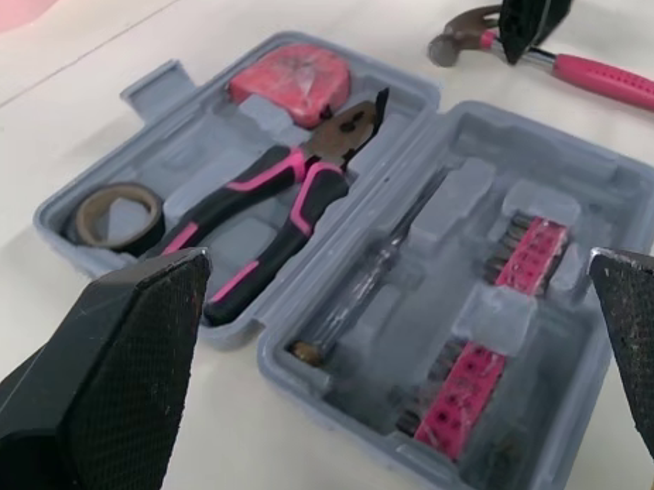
In this picture, how far from the camera is point (3,17) in inches? Roughly is fine. Tell me briefly. Answer: About 15 inches from the camera.
Depth to point (488,373), please. Measure in inches. Roughly is fine. Answer in a sentence. Answer: The camera is 8 inches from point (488,373).
Point (537,453) and point (399,132): how much farther off is the second one in inches? Roughly is fine. Tell me briefly. Answer: 4 inches behind.
Does the gap between the lens and point (650,410) exceed 2 inches? Answer: yes
